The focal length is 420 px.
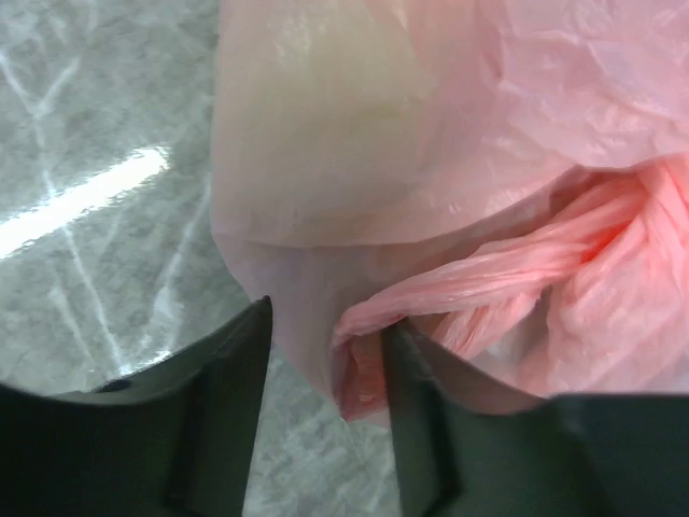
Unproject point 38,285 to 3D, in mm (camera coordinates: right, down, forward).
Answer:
(-130, 11, 178)

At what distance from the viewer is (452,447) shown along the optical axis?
0.056 m

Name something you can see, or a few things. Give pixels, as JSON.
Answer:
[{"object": "twisted handle strand", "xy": [507, 285]}]

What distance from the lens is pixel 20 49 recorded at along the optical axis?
16.3cm

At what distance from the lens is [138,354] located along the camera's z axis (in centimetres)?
19.6

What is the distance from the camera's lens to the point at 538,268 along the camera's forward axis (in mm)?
139

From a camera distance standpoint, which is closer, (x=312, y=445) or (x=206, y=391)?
(x=206, y=391)

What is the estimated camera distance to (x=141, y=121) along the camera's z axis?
0.590 ft

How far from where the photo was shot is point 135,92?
17.7 centimetres

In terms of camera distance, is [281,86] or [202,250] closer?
[281,86]

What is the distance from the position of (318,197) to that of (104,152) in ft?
0.308

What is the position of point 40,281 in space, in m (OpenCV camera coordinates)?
(-0.129, 0.009, 0.178)

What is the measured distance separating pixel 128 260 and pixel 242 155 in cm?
6.9

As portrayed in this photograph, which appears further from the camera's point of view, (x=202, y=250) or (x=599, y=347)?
(x=202, y=250)

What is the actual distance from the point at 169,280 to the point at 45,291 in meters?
0.050

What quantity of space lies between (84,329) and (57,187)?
0.205 ft

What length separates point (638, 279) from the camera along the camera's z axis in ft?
0.475

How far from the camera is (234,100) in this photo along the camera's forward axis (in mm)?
183
